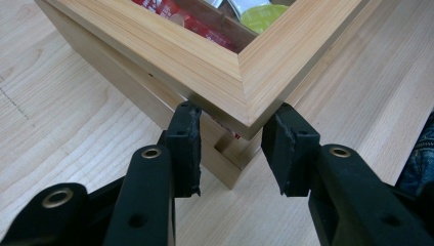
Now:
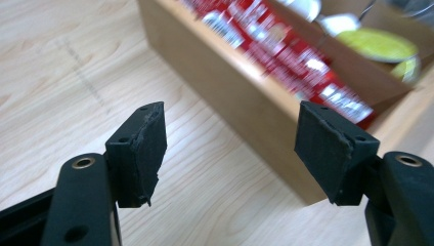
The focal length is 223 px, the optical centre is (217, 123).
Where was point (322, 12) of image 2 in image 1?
out of view
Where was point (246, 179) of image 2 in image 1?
hidden
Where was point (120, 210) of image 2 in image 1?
hidden
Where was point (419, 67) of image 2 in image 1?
hidden
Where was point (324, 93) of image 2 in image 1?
hidden
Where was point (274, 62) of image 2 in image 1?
hidden
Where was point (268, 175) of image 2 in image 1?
hidden
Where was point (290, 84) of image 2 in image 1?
hidden
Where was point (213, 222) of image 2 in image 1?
hidden
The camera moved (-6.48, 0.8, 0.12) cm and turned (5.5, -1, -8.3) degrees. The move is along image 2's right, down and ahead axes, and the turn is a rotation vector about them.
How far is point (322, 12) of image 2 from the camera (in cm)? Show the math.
In image 1: out of view, so can't triangulate
Estimated depth ≈ 22.5 cm
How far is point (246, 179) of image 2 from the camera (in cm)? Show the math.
In image 1: hidden, so can't triangulate
Estimated depth ≈ 18.0 cm
